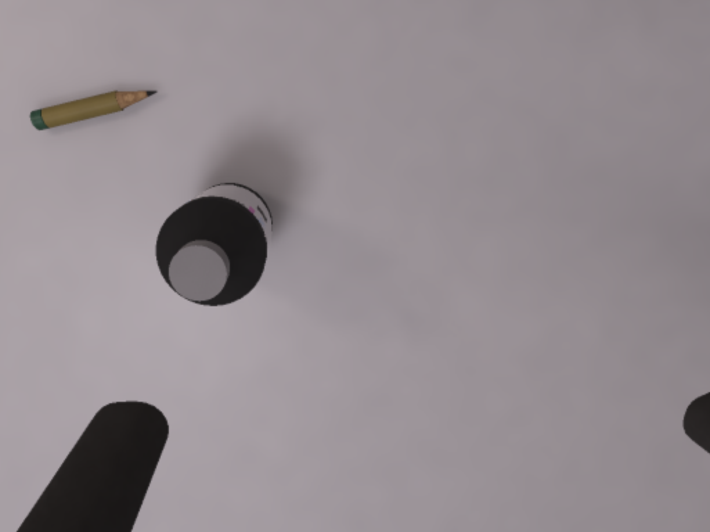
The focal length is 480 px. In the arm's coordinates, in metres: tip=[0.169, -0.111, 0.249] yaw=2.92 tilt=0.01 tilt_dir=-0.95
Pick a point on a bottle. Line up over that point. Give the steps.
Bottle: pixel (216, 244)
Where the gripper would land: (323, 197)
Gap right in the picture ≈ -0.066 m
Gap up in the picture ≈ -0.010 m
Picture right, in the arm's axes = (cos(yaw), sin(yaw)) = (cos(2.92), sin(2.92)) = (-0.976, 0.220)
Picture up, in the arm's axes = (-sin(yaw), cos(yaw)) = (-0.220, -0.976)
Move = gap right × picture right + gap up × picture up = -0.066 × (-0.976, 0.220) + (-0.010) × (-0.220, -0.976) = (0.067, -0.005) m
Target = tip + move = (0.169, -0.111) + (0.067, -0.005) = (0.236, -0.116) m
Length of the move = √(0.067² + (-0.005)²) = 0.067 m
Lined up before moving (within 0.02 m)? 0.067 ≥ 0.02, so no
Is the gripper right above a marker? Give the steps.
Marker: pixel (86, 108)
Where the gripper would land: (323, 197)
Gap right in the picture ≈ -0.172 m
Gap up in the picture ≈ 0.067 m
Picture right, in the arm's axes = (cos(yaw), sin(yaw)) = (cos(2.92), sin(2.92)) = (-0.976, 0.220)
Picture up, in the arm's axes = (-sin(yaw), cos(yaw)) = (-0.220, -0.976)
Move = gap right × picture right + gap up × picture up = -0.172 × (-0.976, 0.220) + 0.067 × (-0.220, -0.976) = (0.153, -0.103) m
Target = tip + move = (0.169, -0.111) + (0.153, -0.103) = (0.322, -0.214) m
Length of the move = √(0.153² + (-0.103)²) = 0.184 m
Lined up (within 0.02 m)? 0.184 ≥ 0.02, so no
